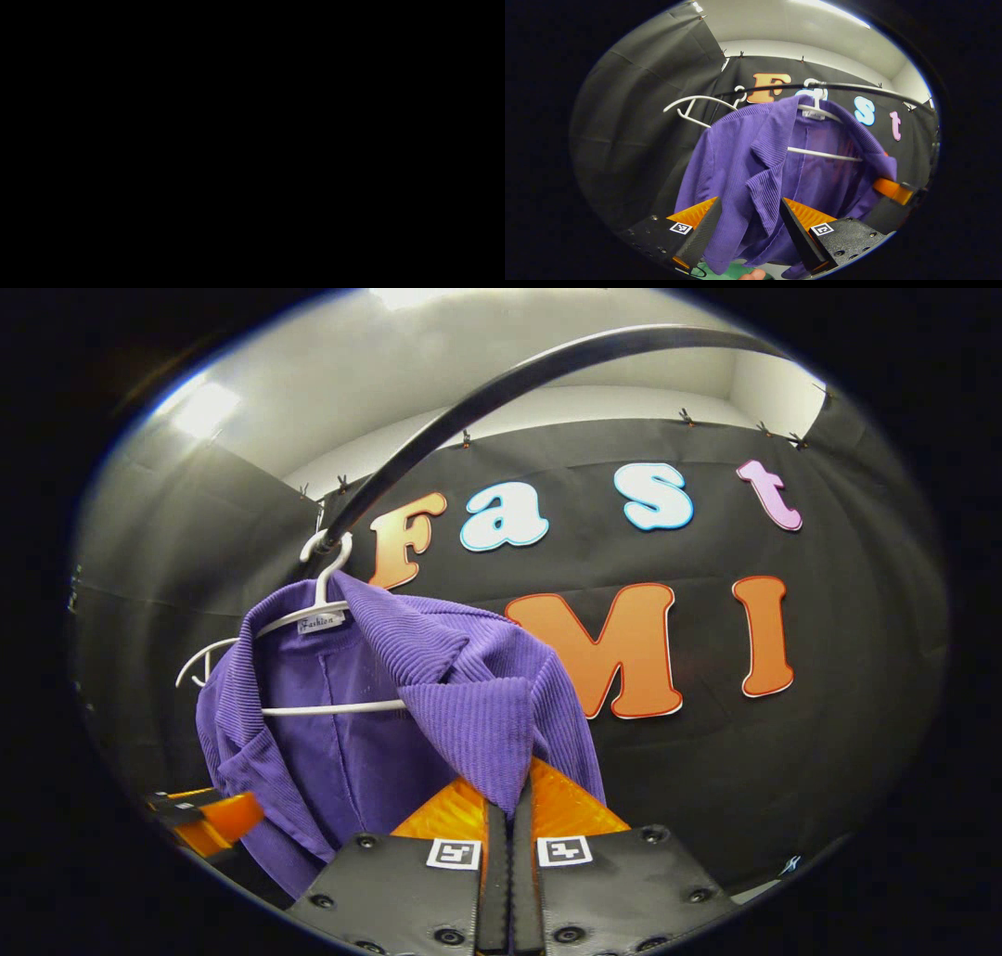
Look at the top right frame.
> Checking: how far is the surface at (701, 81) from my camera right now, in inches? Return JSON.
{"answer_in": 29.8}
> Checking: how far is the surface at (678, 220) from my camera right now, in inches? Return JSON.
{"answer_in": 2.9}
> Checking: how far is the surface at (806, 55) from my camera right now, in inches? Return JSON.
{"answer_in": 44.8}
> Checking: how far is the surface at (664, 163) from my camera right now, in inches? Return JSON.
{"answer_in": 22.9}
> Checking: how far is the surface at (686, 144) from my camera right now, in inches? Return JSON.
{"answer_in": 29.9}
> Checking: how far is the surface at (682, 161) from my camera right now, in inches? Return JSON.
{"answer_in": 29.3}
